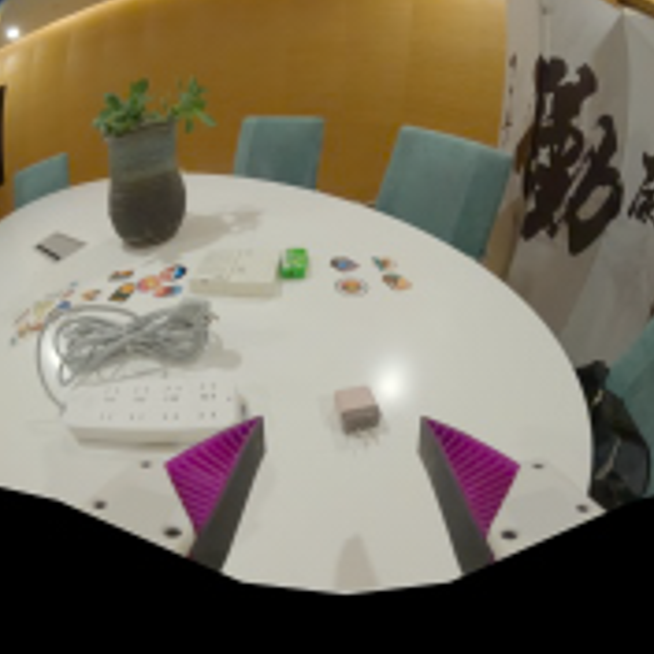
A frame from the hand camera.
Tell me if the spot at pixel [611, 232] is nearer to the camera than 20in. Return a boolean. false
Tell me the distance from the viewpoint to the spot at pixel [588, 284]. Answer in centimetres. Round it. 108cm
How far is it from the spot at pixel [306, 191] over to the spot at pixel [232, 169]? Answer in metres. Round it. 2.21m
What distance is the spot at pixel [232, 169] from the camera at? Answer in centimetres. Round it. 274cm
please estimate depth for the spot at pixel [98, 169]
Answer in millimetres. 2396mm
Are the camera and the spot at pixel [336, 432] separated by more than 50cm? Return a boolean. false
